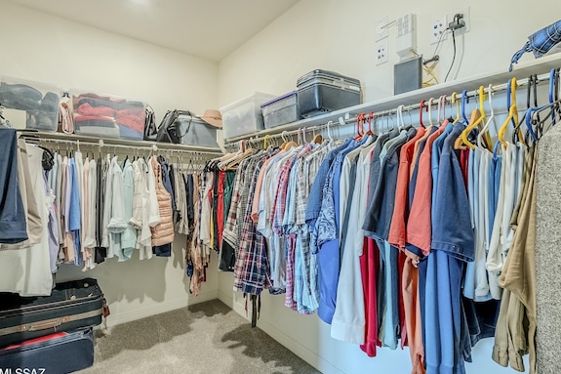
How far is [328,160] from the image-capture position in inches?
54.8

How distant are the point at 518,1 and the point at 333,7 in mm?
1115

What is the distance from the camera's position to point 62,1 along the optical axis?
7.44 ft

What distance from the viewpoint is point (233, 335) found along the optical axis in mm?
2590

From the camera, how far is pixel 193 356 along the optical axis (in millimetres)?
2247

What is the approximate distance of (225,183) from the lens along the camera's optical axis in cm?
231

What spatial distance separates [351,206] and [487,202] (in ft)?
1.48

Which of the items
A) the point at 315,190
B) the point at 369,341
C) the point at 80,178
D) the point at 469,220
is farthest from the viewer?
the point at 80,178

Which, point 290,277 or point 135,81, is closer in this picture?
point 290,277

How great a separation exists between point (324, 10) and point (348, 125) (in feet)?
3.06

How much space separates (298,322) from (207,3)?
8.44 feet

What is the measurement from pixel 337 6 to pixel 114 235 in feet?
7.65

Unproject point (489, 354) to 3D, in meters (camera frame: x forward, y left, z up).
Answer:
(1.32, -0.89, -0.71)

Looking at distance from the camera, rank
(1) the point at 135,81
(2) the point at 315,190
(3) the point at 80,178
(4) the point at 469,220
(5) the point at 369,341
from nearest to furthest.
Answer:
1. (4) the point at 469,220
2. (5) the point at 369,341
3. (2) the point at 315,190
4. (3) the point at 80,178
5. (1) the point at 135,81

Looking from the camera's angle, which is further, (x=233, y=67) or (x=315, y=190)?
(x=233, y=67)

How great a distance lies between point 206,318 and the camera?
114 inches

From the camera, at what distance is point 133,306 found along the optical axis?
9.42ft

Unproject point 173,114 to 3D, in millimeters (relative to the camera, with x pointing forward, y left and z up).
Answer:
(2740, 985, 663)

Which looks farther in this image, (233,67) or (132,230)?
(233,67)

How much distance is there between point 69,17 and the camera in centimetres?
249

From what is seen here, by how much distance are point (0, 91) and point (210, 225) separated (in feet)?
5.49

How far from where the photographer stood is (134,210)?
2367 mm

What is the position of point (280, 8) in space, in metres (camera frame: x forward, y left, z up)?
(2.44, 0.00, 1.45)
